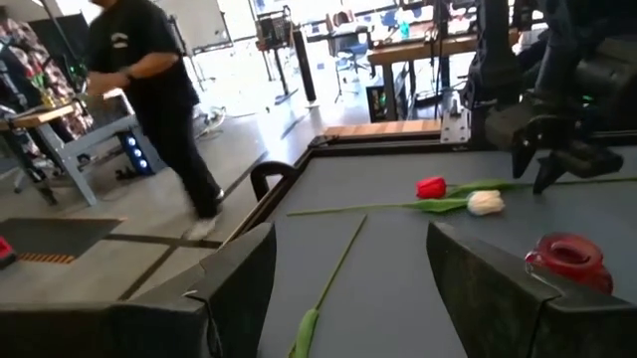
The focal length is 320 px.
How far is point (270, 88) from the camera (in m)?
4.833
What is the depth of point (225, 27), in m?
4.516
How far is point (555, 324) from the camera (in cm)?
5.4
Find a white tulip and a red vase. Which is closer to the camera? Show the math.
White tulip: pixel (485, 204), depth ≈ 44.0 cm
Red vase: pixel (564, 253), depth ≈ 21.7 cm
Compare the depths: 21.7 < 44.0
Answer: red vase
